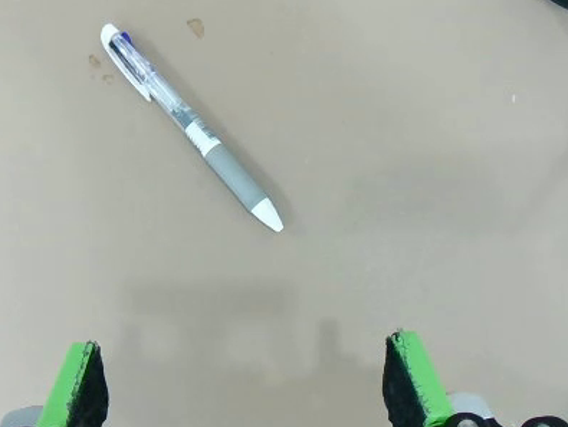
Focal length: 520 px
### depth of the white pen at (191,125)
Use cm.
approx. 24.3 centimetres

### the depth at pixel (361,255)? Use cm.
approx. 24.0 centimetres

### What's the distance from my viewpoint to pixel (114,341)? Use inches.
approx. 9.4 inches

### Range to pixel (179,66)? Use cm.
approx. 25.5 centimetres

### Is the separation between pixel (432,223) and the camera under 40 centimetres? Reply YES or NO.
YES

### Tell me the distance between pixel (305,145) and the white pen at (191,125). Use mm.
approx. 55 millimetres

